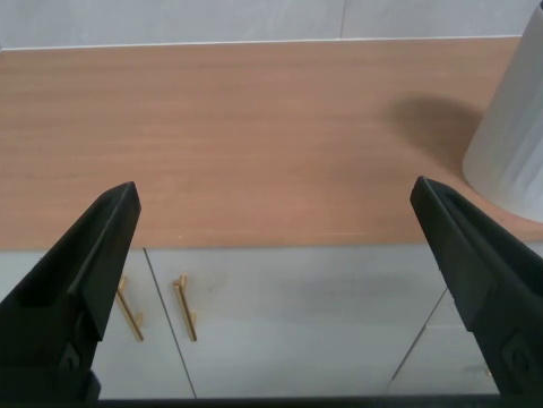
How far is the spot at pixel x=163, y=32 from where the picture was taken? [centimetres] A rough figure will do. 82
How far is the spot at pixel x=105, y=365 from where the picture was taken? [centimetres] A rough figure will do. 66
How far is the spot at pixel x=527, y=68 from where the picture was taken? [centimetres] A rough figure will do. 37
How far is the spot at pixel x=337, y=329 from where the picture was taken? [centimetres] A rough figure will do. 59
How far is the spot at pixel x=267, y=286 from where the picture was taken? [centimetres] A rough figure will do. 48
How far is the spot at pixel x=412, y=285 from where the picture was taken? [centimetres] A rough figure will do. 50
